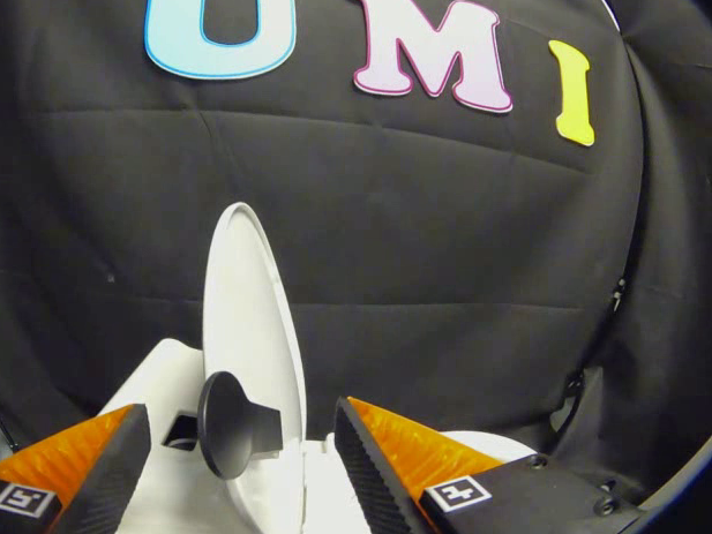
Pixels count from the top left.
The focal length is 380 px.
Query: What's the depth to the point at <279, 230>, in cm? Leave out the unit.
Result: 65.2
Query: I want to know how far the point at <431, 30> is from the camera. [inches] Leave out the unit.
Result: 24.8
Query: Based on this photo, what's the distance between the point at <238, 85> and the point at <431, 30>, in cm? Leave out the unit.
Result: 42.9
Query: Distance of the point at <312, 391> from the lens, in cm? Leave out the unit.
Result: 76.4
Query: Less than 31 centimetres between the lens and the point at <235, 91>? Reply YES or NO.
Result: NO
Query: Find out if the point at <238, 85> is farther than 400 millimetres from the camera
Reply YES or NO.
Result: YES
